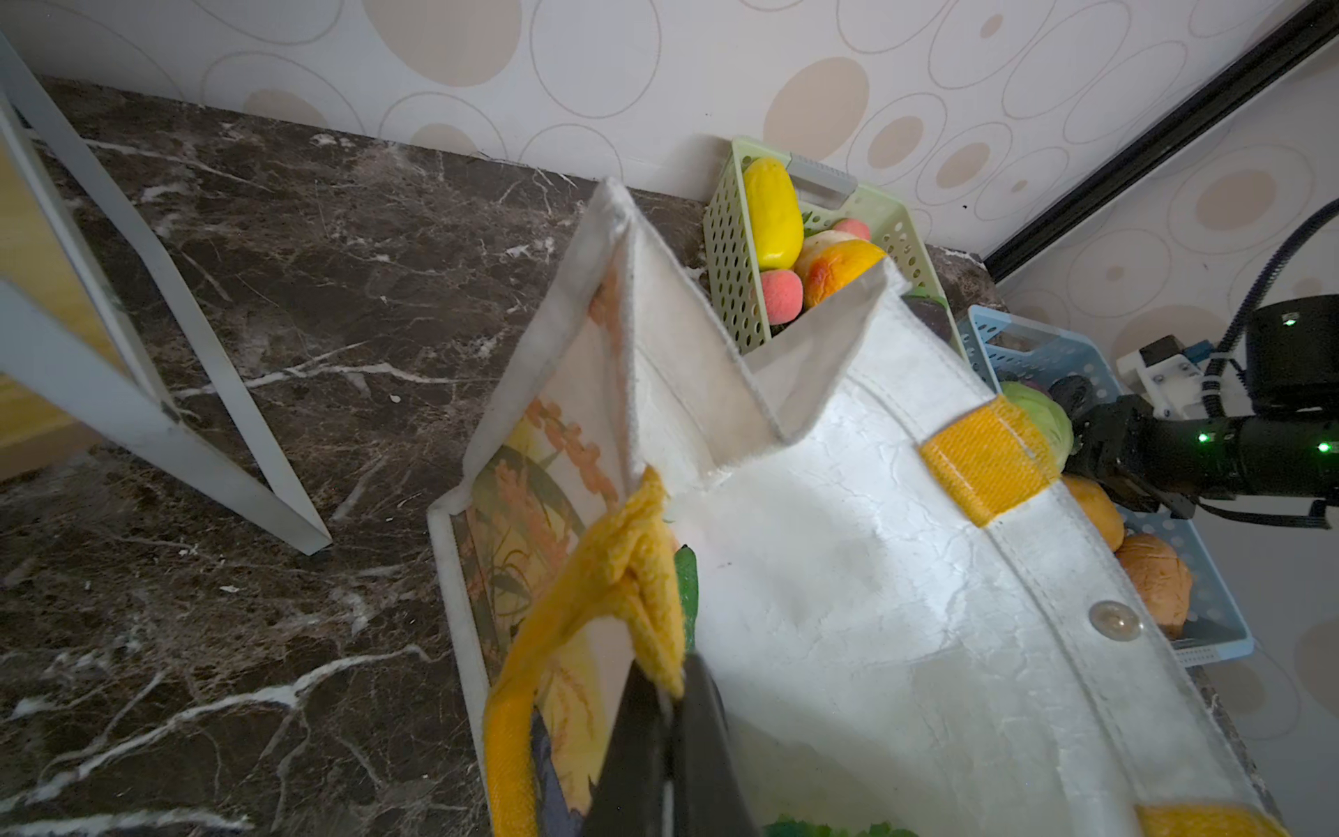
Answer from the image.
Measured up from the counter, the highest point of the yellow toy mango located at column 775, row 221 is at 9 centimetres.
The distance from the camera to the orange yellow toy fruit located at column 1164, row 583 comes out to 40 centimetres.
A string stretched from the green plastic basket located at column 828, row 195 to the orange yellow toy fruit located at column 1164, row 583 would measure 44 centimetres.
